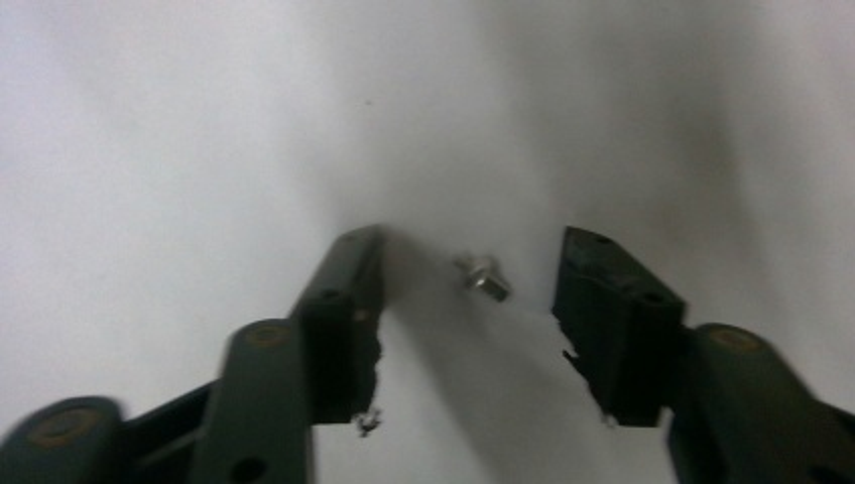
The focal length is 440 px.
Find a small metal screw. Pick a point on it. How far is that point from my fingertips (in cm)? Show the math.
Where the fingertips would meet: pixel (461, 267), depth ≈ 11.2 cm
Small metal screw: pixel (478, 267), depth ≈ 10.9 cm
Forward = object depth - fingertip depth = 10.9 - 11.2 = -0.3 cm
Right of the fingertips ≈ 0.4 cm
Down from the fingertips ≈ 0.0 cm
Distance = sqrt(forward^2 + right^2 + down^2) = sqrt((-0.3)^2 + 0.4^2 + 0.0^2) = 0.5 cm
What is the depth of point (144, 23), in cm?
9.6
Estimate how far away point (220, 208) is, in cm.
10.6
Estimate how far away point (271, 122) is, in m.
0.10
